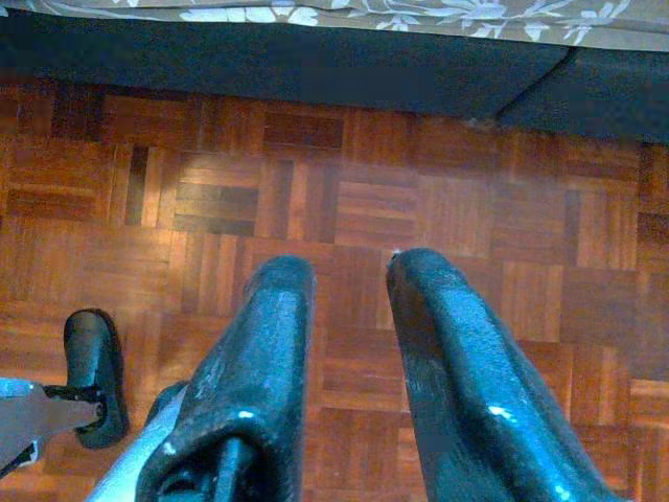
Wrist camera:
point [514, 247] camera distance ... 73.1 centimeters
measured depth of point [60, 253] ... 65.9 centimeters
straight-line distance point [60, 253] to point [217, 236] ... 24.6 centimeters
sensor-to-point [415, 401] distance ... 8.1 centimeters
